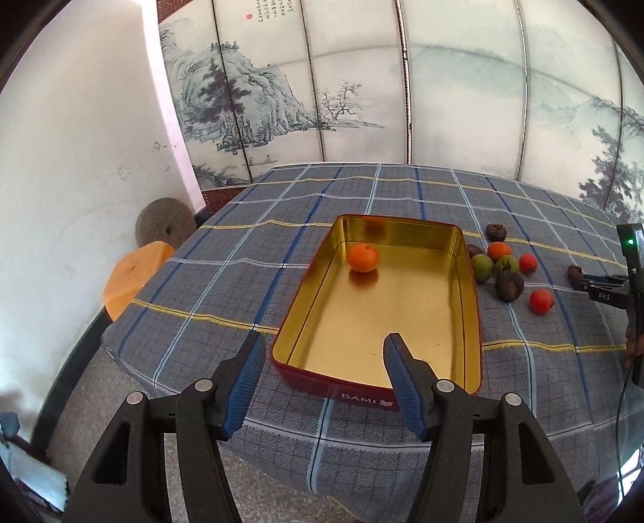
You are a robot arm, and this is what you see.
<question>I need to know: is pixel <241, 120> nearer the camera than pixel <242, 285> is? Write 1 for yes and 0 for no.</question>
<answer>0</answer>
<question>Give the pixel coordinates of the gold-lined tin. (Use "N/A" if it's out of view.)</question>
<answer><469, 290></answer>
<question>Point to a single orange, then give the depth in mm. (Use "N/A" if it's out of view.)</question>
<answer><363, 258>, 304 millimeters</answer>
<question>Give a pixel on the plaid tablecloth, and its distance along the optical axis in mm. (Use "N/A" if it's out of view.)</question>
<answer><250, 241>, 410 millimeters</answer>
